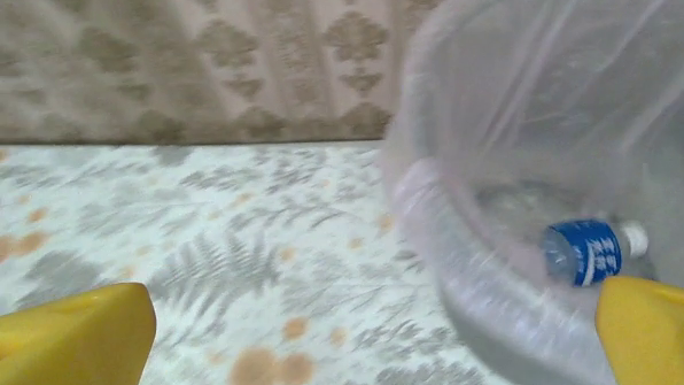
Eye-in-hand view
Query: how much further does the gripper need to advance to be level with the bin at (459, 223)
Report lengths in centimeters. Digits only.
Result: 10.2
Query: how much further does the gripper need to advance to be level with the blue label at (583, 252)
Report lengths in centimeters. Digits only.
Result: 25.4
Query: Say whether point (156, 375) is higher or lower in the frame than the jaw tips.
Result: lower
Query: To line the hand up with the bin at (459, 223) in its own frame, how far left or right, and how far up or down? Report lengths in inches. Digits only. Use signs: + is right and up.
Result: (+1.6, -2.2)
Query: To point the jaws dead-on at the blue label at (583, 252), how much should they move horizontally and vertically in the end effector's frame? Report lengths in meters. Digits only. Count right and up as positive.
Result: (+0.197, -0.203)
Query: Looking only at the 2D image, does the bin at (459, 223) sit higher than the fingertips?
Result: yes
